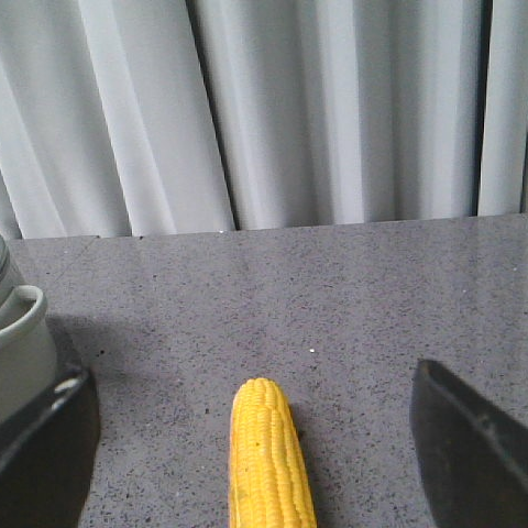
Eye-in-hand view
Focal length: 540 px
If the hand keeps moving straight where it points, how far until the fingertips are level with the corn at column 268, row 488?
14 centimetres.
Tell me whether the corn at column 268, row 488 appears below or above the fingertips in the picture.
Below.
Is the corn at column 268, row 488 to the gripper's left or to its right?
Right.
